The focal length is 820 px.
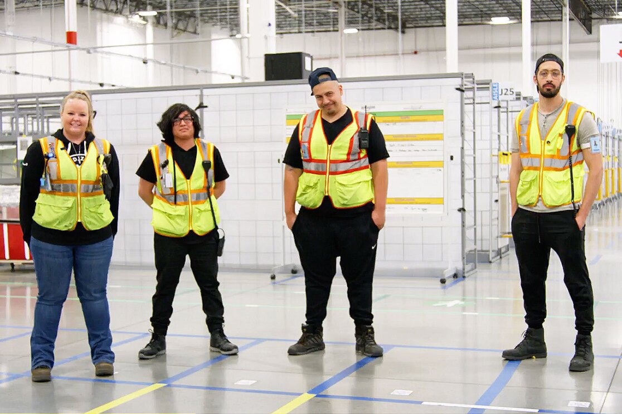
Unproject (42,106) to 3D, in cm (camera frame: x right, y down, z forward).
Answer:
(-377, -141, 1146)

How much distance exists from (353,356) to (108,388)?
1.56 m

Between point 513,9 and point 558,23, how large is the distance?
7.10 ft

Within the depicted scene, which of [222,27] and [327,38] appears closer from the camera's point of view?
[222,27]

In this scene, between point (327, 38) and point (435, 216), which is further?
point (327, 38)

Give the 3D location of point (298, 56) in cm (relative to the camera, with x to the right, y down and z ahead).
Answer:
(-15, -179, 974)

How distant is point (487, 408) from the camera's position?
3973mm

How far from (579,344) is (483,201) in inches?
260

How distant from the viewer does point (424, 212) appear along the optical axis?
9.01 metres

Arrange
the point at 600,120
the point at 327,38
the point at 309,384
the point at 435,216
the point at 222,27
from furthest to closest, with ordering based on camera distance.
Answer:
the point at 327,38
the point at 222,27
the point at 600,120
the point at 435,216
the point at 309,384

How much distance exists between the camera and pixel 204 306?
17.6 ft

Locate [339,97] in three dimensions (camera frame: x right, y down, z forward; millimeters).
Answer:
(176, -670, 5016)

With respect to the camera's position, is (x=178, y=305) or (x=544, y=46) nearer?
(x=178, y=305)

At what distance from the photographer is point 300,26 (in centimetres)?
3072

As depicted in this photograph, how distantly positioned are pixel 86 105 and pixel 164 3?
21.5 m

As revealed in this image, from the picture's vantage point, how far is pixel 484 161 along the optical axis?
11242 mm

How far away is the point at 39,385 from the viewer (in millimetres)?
4574

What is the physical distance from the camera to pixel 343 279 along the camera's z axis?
9258 mm

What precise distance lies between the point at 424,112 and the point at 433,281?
6.08ft

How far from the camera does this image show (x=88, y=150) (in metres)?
4.62

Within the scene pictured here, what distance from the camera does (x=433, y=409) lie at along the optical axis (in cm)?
397

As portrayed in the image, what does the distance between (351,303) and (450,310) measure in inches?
83.2

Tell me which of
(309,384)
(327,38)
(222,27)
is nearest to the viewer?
(309,384)
